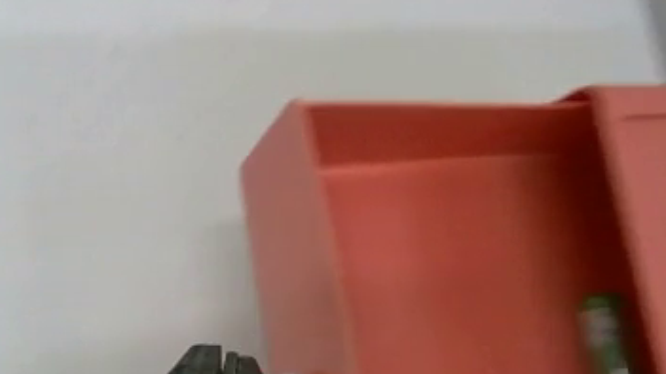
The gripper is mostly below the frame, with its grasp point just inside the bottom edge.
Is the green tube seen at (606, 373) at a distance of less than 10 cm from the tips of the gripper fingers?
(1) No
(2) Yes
(1) No

